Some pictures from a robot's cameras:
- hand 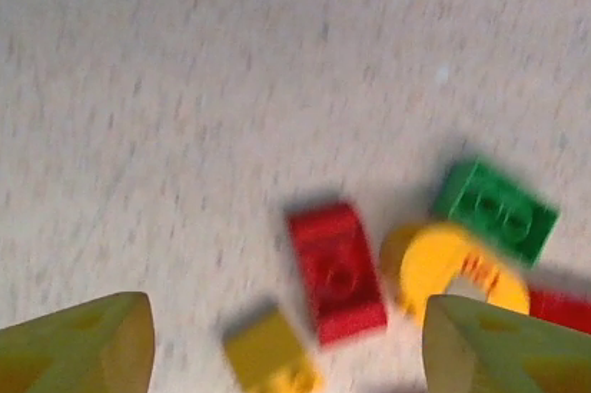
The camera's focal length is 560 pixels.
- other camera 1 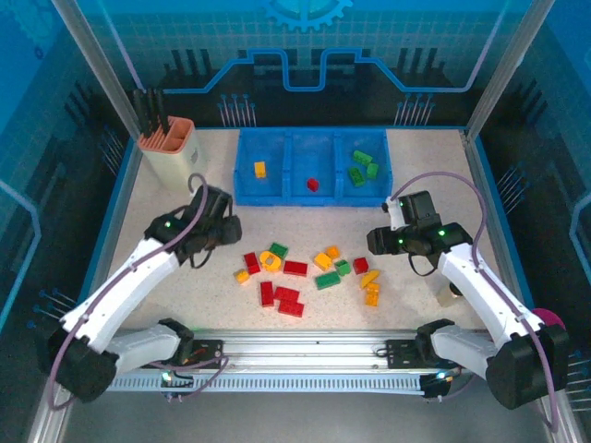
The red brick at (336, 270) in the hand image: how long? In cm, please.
5.9 cm
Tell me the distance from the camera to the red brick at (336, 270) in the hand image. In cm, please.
24.5 cm
